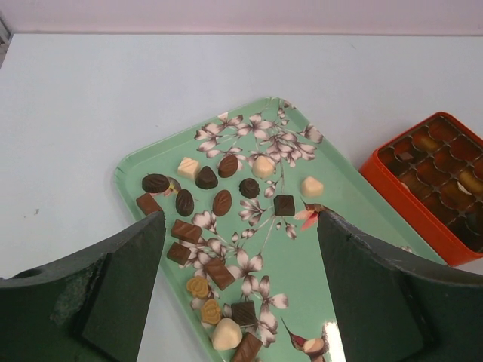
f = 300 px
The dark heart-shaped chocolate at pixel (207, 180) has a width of 1.1 inches.
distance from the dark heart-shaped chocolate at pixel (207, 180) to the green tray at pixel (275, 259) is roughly 5.4 inches
